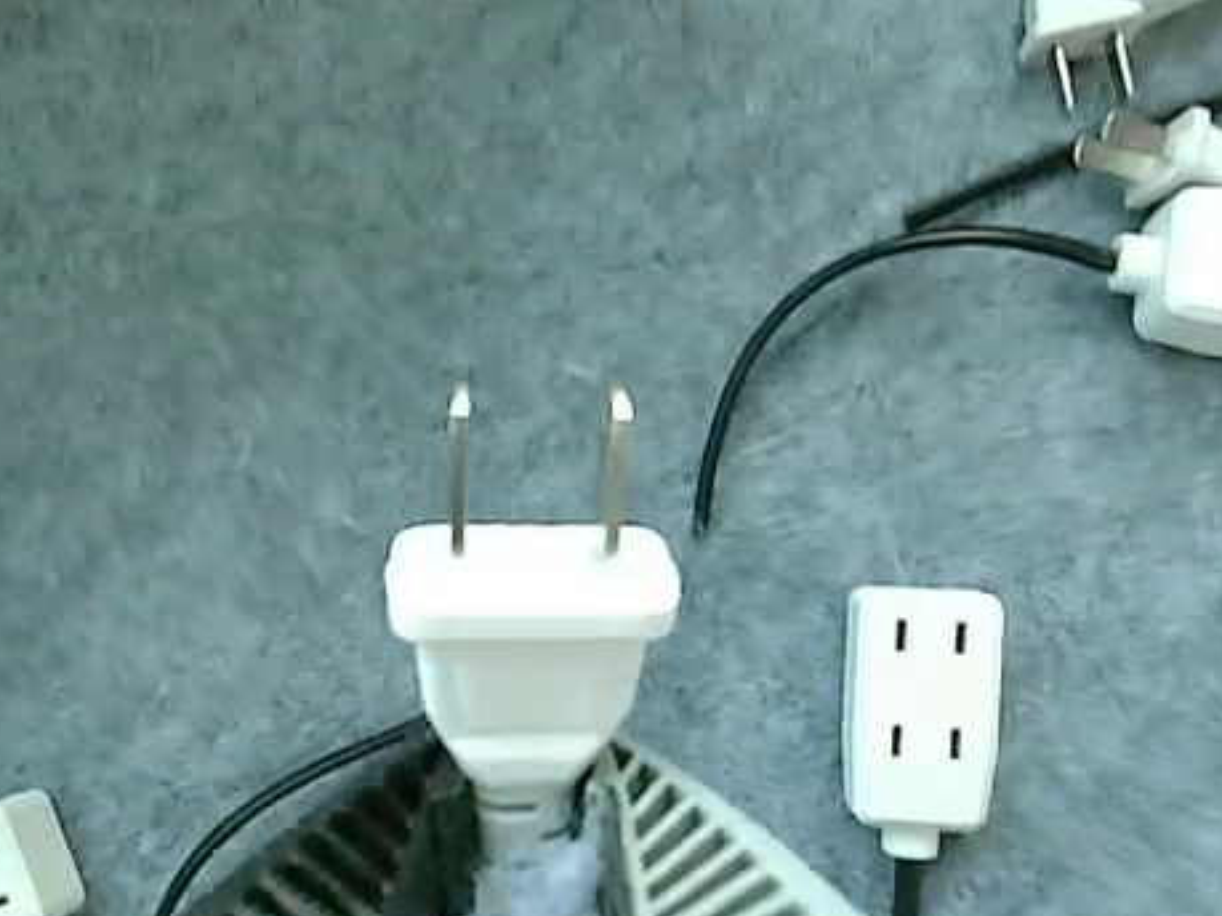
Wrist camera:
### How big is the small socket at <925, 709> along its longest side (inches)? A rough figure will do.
Roughly 2 in.

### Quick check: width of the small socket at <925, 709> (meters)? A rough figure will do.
Roughly 0.03 m.

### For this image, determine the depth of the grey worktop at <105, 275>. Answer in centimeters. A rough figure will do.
Roughly 29 cm.

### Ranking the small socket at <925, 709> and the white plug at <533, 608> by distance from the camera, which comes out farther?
The small socket.

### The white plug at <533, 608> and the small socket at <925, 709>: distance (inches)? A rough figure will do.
Roughly 7 in.

